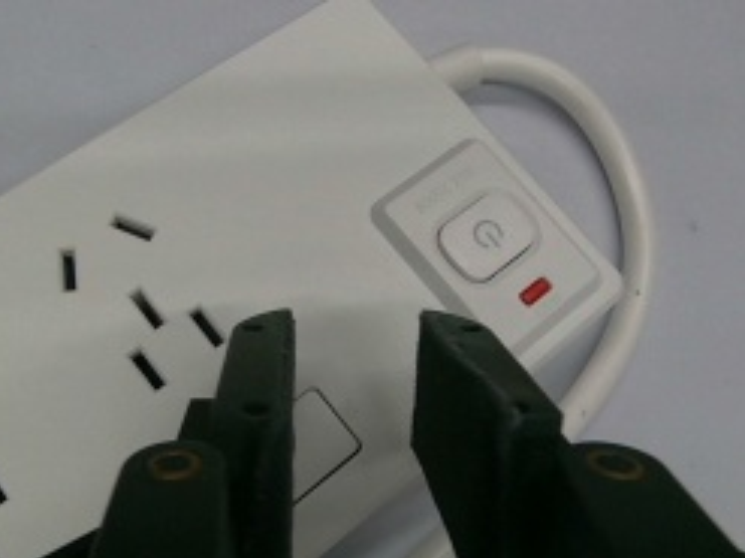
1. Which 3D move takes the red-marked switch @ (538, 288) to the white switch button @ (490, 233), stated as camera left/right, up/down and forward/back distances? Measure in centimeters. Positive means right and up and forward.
(-0.9, 1.0, 0.1)
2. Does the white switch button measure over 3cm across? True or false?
False.
